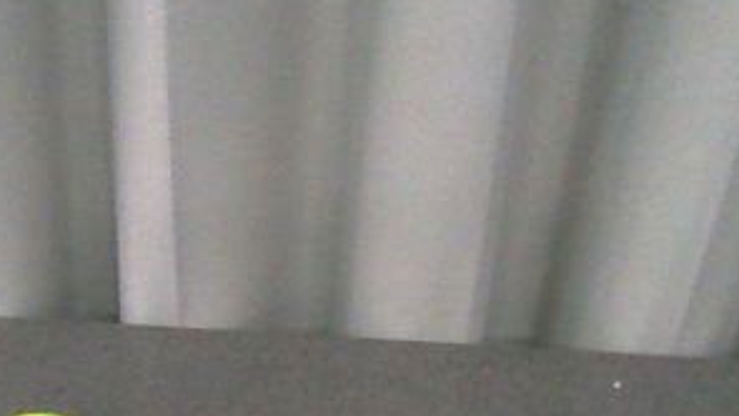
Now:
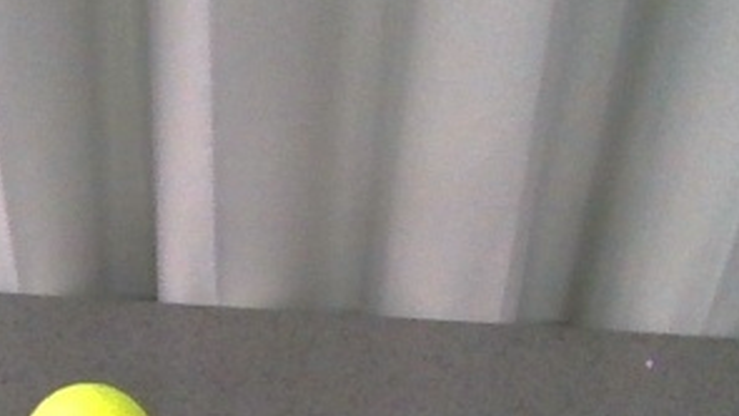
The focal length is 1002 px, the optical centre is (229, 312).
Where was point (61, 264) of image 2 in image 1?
[20, 284]
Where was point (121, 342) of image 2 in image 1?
[80, 364]
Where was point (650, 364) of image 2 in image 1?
[618, 385]
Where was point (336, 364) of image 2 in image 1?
[300, 386]
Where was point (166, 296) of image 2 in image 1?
[128, 317]
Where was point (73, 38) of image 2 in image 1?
[29, 55]
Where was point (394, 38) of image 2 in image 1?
[356, 55]
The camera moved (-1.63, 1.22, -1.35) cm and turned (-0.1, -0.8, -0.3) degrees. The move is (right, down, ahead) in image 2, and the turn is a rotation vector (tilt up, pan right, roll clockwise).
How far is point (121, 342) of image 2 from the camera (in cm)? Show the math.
Match in image 1: (80, 364)
Lens distortion: small
Corrected for the turn = (80, 364) rotated by (0.1, 0.8, 0.3) degrees = (94, 361)
Parallax in x = 94 − 121 = -27 px
Pixels from centre = 94 − 229 = -135 px
Depth = (focal length × move right − pixels from centre × move ahead) / parallax = (1002 × (-1.63) − (-135) × (-1.35)) / (-27) = (-1633.26 − 182.25) / (-27) = -1815.51 / (-27) = 67.2 cm
